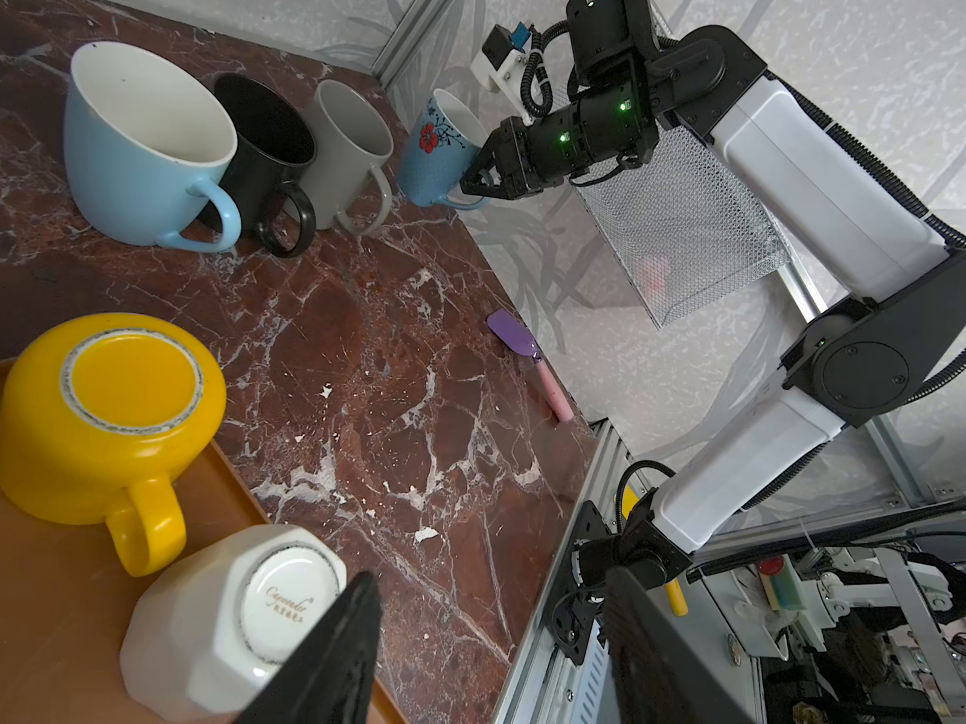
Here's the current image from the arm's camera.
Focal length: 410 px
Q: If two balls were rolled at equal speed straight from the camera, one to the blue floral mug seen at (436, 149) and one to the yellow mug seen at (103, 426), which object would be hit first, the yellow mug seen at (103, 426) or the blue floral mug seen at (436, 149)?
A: the yellow mug
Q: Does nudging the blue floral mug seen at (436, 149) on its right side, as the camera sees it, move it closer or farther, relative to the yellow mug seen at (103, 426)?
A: closer
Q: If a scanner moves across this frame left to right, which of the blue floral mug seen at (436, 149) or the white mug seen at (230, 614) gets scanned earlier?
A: the white mug
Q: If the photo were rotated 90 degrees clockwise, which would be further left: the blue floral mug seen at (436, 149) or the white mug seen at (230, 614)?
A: the white mug
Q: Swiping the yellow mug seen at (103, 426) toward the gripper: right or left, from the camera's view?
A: right
